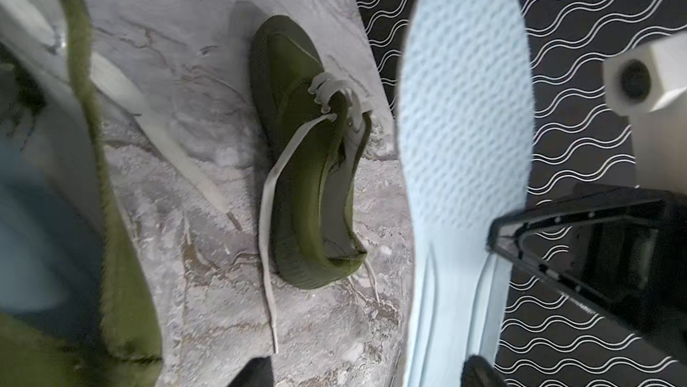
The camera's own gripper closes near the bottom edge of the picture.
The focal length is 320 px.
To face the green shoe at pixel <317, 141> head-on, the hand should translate 1.7 inches left and 0.2 inches up.
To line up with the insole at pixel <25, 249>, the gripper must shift left.
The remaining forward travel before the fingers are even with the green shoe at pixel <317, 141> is 7.8 inches.
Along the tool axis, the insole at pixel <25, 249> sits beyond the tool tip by 2.0 inches.
